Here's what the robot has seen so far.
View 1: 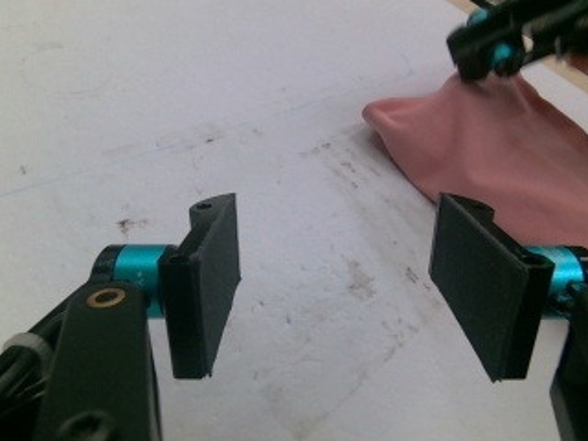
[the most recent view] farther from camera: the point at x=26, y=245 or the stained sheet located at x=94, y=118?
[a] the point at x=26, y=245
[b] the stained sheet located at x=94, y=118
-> [b]
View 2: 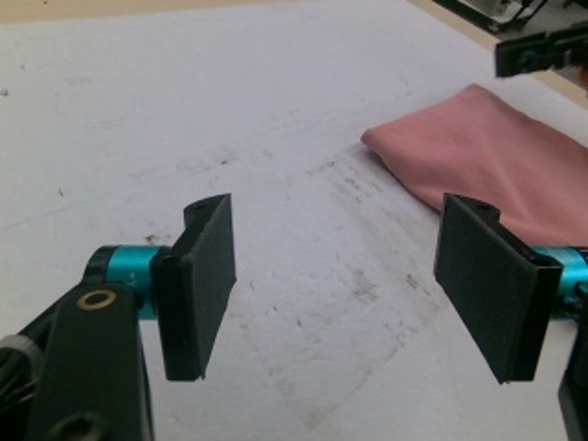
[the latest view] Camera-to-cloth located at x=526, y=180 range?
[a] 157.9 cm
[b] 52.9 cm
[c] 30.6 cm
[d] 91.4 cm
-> [c]
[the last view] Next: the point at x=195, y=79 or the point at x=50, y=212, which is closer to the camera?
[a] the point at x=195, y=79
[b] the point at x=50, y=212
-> [b]
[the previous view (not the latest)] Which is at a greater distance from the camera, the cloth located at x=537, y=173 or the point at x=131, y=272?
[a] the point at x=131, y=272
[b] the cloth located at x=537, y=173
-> [b]
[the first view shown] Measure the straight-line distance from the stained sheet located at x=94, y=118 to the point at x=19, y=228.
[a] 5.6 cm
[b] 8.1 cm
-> [b]
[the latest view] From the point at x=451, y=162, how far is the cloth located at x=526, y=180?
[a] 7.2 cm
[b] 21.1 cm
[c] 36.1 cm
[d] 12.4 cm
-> [a]
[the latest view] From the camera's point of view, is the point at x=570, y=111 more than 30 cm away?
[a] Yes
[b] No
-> [a]
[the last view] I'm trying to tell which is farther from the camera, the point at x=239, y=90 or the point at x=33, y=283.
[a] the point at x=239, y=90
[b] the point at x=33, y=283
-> [a]
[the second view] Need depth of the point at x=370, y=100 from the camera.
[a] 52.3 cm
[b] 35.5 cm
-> [b]
